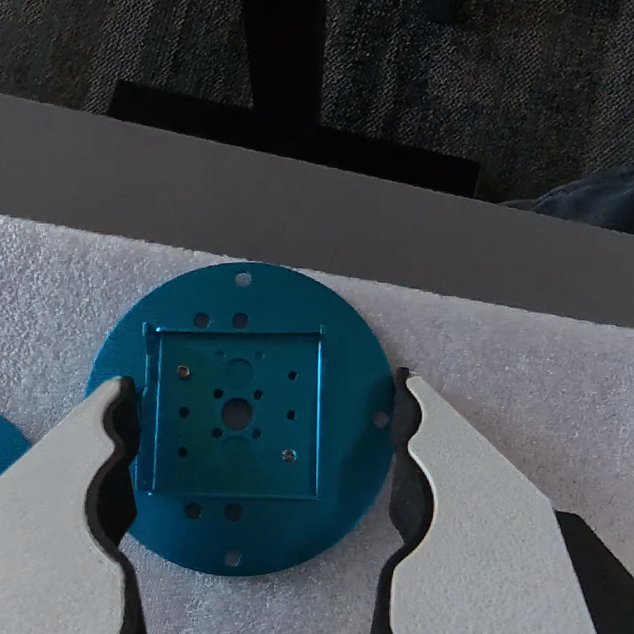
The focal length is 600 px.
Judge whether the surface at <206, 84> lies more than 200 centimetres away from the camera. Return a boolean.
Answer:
False
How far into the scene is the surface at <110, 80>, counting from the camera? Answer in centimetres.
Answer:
99.7 centimetres
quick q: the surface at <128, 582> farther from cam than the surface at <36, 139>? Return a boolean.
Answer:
False
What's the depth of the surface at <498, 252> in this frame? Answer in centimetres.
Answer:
16.9 centimetres
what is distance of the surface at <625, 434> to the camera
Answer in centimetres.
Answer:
15.3 centimetres
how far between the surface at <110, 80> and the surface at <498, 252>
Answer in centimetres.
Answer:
96.7 centimetres
